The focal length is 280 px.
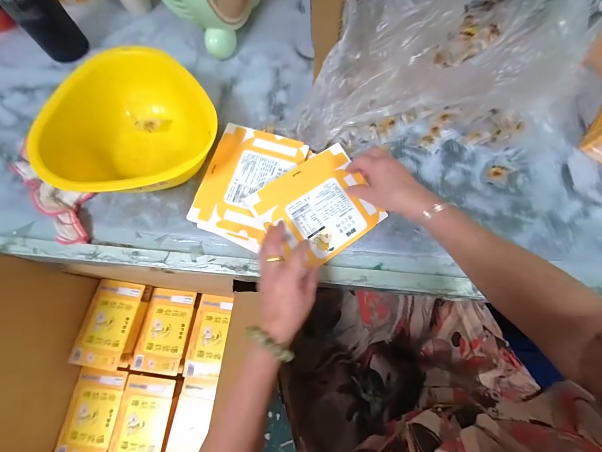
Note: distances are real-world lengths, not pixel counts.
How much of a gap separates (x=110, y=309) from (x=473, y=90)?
750mm

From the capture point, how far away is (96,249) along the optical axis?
416 millimetres

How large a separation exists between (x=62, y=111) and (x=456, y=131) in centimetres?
59.5

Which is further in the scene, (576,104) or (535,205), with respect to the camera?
(576,104)

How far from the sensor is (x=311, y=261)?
380mm

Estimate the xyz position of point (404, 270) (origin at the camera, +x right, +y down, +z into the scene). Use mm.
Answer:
(150, 65, 405)

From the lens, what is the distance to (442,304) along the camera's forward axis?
46.3 centimetres

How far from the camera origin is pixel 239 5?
0.49 meters

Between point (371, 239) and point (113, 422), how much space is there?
2.083 feet

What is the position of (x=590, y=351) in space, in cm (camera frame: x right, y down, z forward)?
(22.6, 9.8, 21.8)

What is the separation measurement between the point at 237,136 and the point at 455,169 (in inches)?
14.00

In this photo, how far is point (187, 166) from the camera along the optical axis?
367mm

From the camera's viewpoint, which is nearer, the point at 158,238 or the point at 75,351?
the point at 158,238

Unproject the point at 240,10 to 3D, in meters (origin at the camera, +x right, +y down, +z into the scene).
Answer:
(-0.107, -0.384, 0.496)

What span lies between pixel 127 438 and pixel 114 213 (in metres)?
0.46

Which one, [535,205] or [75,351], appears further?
[75,351]

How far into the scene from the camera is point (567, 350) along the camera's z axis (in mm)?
235

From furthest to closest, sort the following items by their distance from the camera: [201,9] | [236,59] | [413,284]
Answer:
[236,59] → [201,9] → [413,284]

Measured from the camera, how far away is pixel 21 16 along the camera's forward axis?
0.45 meters

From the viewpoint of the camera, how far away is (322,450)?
14.35 inches

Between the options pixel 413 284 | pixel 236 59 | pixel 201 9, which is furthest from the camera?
pixel 236 59

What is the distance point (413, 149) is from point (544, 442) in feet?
1.30

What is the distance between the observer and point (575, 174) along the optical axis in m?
0.45
